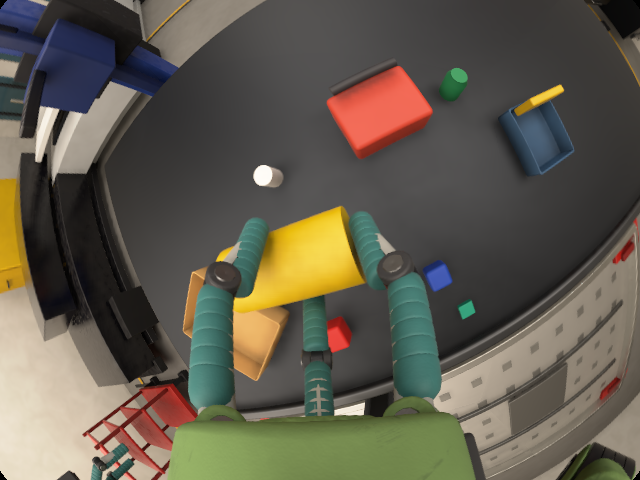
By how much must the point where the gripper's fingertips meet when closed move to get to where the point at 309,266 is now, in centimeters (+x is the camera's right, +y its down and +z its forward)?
(0.0, 0.1, -1.6)

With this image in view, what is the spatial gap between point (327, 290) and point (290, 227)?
39 mm

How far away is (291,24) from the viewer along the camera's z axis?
0.384 meters

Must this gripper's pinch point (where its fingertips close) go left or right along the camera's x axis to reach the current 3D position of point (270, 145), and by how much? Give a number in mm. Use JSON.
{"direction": "left", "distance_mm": 92}

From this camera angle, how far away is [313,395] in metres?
0.094

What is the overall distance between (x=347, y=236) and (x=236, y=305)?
76 mm

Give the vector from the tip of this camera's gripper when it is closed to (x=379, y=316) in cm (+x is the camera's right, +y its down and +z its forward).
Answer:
(12.0, 13.6, 30.4)

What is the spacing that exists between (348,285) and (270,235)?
0.164 ft

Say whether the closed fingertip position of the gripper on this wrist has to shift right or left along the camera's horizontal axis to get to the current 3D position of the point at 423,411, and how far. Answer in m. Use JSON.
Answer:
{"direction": "right", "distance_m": 0.029}

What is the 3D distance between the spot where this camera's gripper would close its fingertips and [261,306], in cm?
4.0

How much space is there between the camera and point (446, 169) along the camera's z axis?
14.52 inches

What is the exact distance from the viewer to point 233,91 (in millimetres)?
436

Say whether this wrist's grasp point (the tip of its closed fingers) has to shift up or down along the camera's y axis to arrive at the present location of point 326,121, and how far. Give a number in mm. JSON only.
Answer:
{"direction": "up", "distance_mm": 231}

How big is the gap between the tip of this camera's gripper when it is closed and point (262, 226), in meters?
0.032

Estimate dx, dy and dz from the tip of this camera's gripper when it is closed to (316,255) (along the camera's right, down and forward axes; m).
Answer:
(0.003, -0.004, -0.018)

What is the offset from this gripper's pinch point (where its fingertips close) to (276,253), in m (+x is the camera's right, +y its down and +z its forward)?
(-0.017, -0.004, -0.011)

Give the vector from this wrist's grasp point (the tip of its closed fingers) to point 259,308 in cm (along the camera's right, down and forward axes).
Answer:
(-3.1, 3.0, 0.5)

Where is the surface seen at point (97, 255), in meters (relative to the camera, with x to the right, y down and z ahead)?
(-2.003, 0.140, 1.474)

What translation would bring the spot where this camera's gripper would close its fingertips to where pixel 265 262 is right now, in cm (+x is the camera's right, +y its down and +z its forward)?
(-2.3, 0.0, -1.0)

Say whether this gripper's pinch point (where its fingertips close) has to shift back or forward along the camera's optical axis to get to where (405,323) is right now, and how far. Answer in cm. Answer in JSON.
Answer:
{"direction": "back", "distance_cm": 6.5}
